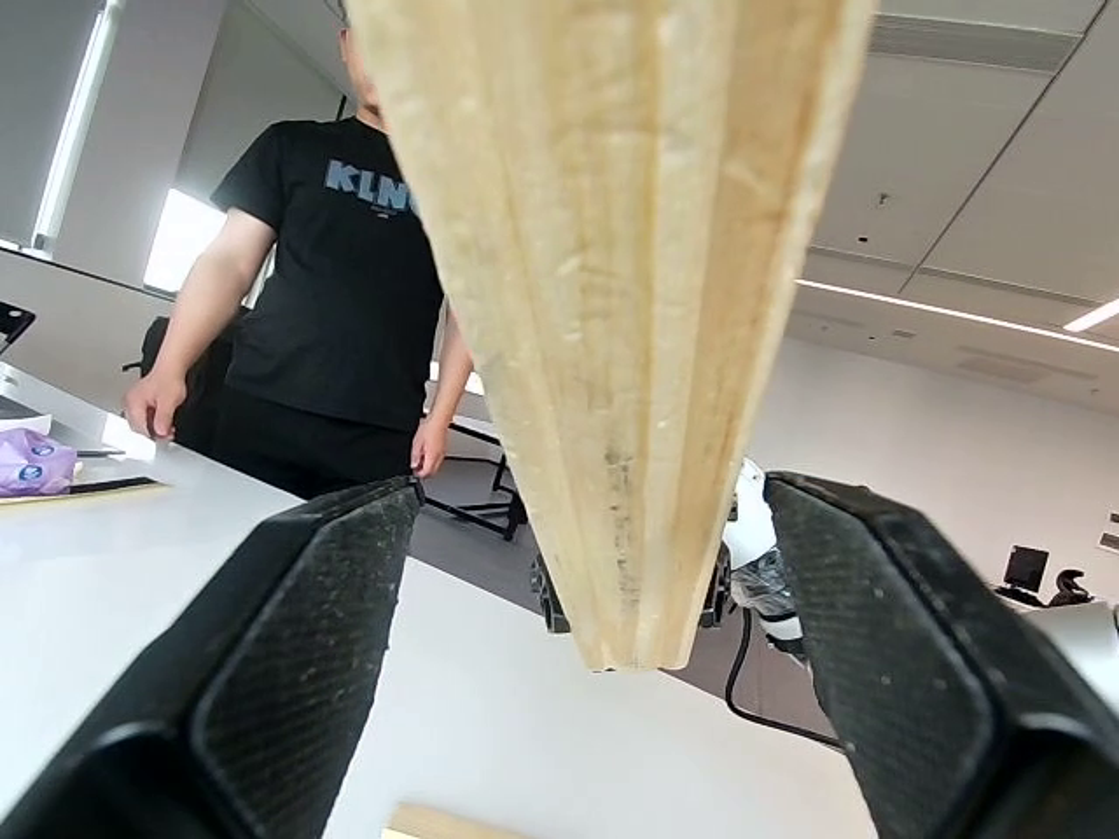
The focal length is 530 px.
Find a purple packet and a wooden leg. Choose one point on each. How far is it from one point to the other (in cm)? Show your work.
Purple packet: at (37, 464), depth: about 60.1 cm
Wooden leg: at (616, 161), depth: about 5.2 cm
Gap in the image plane: about 62.3 cm
Depth gap = 60.1 - 5.2 = 54.9 cm
Total distance = sqrt(gap in the image plane^2 + depth gap^2) = sqrt(62.3^2 + 54.9^2) = 83.0 cm
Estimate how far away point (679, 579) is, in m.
0.121
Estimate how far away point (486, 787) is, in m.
0.387
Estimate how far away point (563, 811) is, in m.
0.387
